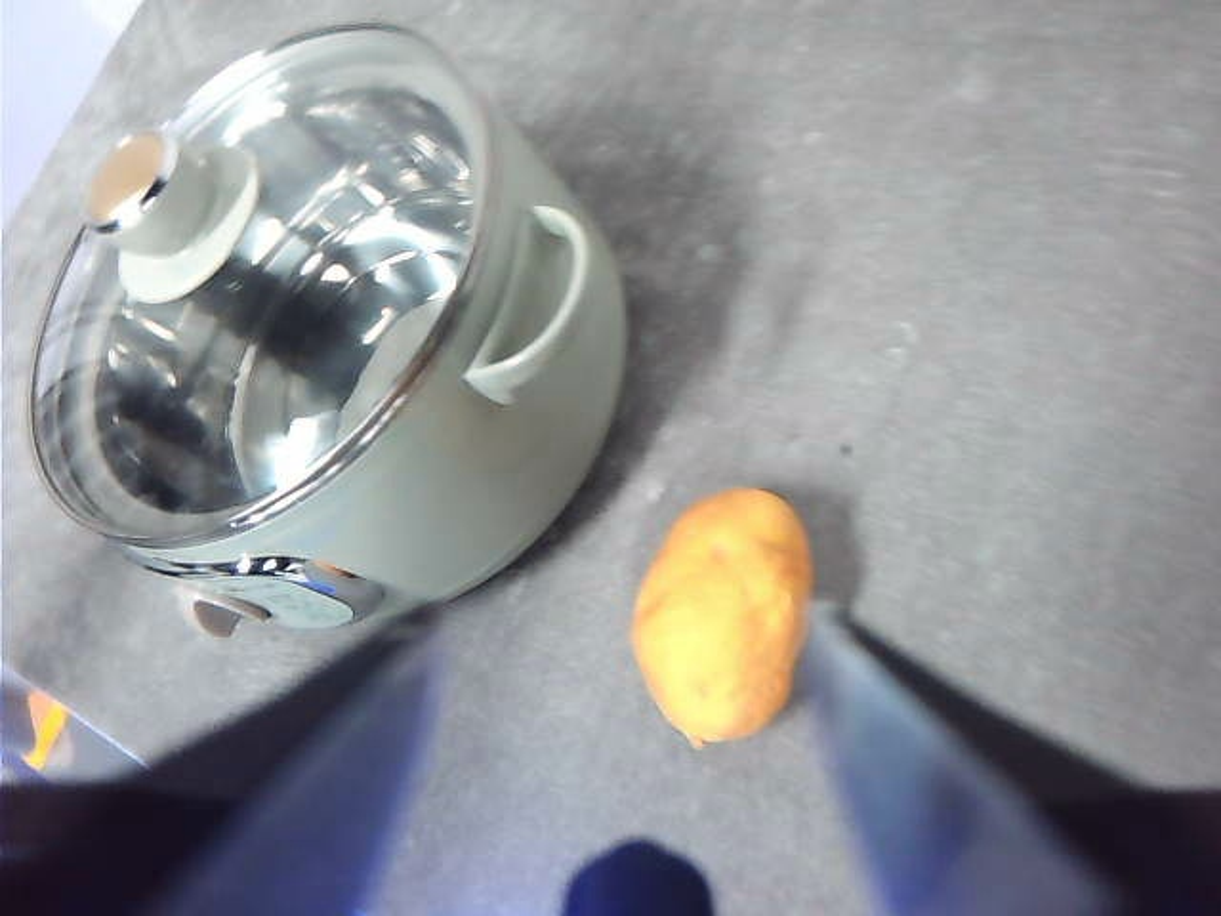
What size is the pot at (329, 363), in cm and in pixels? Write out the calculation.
Real span ≈ 22.5 cm
Edges: (105, 535), (539, 157)
Span in pixels = √((539 − 105)² + (535 − 157)²) = 576 px
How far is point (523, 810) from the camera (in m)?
0.367
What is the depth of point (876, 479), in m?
0.355
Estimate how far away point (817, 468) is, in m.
0.367
